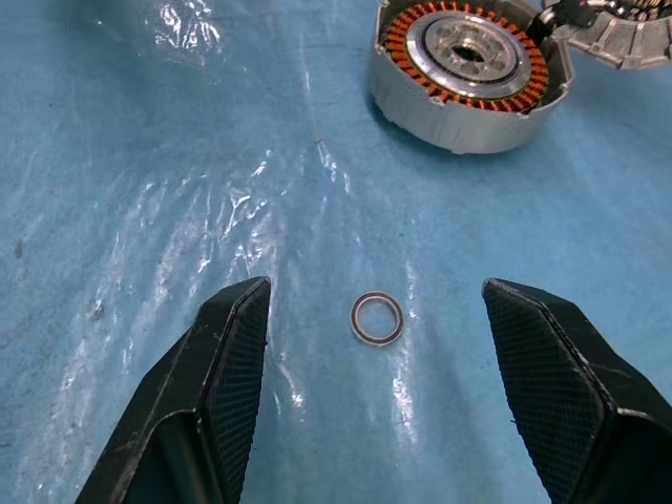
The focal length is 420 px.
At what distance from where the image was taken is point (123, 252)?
156 millimetres

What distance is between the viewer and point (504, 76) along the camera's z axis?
18.3 cm

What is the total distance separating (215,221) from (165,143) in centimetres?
4.6

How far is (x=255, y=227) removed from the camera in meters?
0.169

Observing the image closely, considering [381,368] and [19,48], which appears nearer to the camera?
[381,368]

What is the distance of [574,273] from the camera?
181mm

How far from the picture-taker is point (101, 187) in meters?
0.167

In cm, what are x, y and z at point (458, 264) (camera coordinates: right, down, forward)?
(5.3, 0.4, 17.5)

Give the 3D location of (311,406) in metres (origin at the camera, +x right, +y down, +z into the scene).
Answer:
(-0.007, 0.052, 0.141)

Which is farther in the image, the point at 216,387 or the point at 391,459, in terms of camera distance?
the point at 391,459

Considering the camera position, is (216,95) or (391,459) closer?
(391,459)

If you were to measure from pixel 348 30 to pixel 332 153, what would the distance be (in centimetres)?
9.2

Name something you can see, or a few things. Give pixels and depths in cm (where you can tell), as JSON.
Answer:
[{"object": "housing", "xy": [467, 63], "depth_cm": 18.3}, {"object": "ring", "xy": [377, 318]}]

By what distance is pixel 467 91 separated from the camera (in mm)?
176

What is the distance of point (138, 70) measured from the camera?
0.651ft

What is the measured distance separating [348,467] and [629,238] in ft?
0.547

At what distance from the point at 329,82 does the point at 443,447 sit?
0.176 m

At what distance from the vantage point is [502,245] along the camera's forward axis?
18.3 cm
